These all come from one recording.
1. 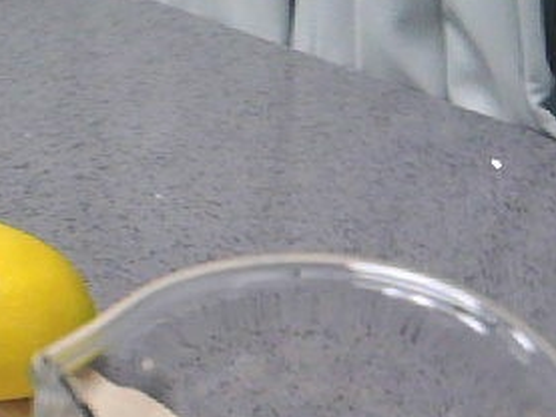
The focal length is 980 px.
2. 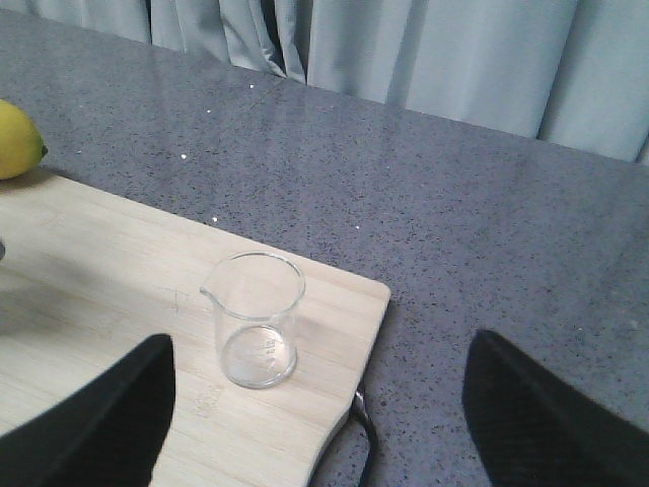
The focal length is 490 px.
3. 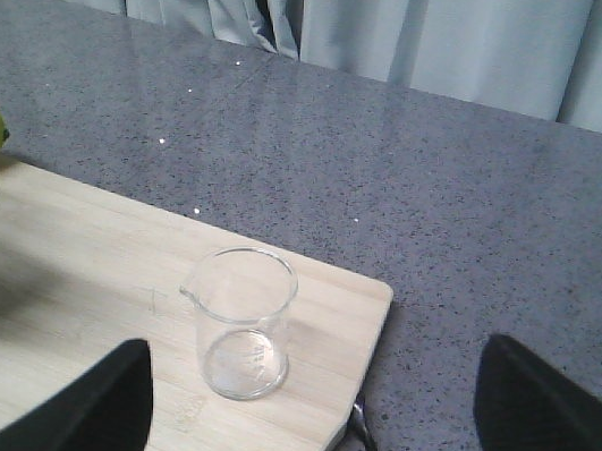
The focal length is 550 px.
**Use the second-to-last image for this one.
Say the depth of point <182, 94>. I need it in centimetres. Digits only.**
58.1

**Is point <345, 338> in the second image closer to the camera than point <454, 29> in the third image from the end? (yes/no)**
Yes

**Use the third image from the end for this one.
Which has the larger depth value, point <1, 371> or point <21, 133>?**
point <21, 133>

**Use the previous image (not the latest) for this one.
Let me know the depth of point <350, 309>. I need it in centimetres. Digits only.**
32.4

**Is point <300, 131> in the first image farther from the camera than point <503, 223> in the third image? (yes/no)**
Yes

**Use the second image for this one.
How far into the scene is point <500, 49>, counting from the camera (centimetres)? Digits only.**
54.8

